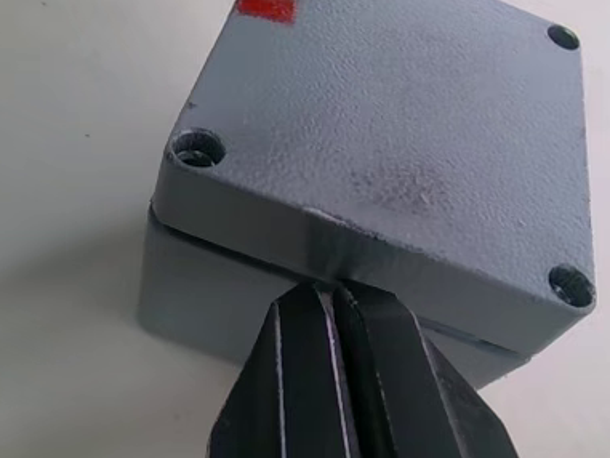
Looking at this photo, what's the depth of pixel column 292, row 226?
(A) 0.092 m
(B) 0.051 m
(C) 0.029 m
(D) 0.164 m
A

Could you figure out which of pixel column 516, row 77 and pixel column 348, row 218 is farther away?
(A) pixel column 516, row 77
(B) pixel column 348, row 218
A

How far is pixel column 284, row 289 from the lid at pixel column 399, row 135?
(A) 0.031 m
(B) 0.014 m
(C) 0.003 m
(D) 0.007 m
A

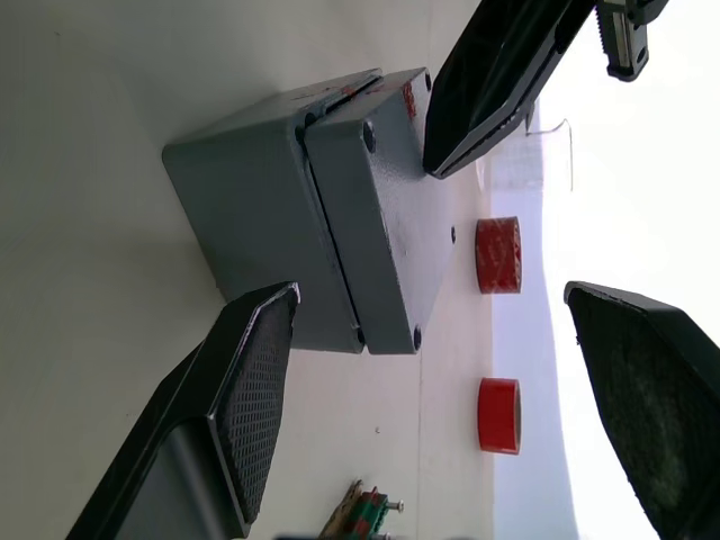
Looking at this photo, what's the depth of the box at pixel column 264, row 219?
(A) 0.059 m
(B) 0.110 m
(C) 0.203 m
B

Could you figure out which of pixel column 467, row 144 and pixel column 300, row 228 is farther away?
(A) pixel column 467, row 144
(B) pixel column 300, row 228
A

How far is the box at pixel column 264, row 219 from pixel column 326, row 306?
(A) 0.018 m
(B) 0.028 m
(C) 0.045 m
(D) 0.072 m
B

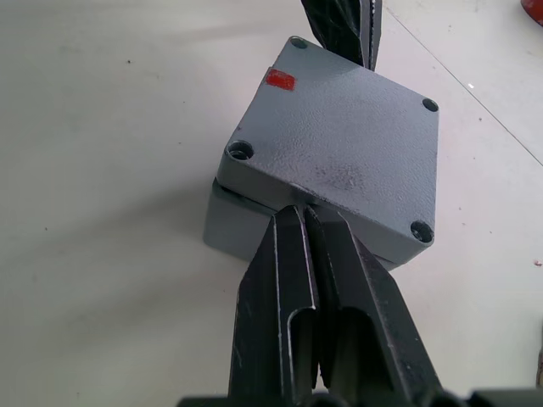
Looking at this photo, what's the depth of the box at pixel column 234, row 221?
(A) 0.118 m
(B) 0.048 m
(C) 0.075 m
A

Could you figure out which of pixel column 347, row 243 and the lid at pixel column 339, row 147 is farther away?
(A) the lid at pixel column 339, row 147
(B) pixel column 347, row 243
A

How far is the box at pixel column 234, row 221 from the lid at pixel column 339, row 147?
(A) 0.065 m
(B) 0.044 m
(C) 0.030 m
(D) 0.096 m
B

